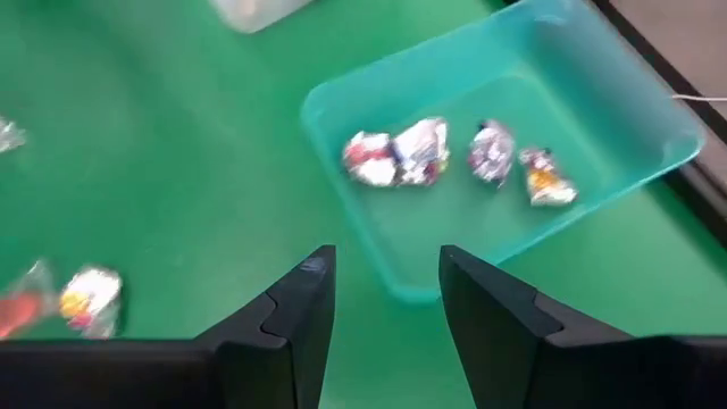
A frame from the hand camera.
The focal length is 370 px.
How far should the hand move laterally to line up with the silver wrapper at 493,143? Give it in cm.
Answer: 7.5 cm to the right
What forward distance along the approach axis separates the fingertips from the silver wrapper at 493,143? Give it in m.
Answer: 0.145 m
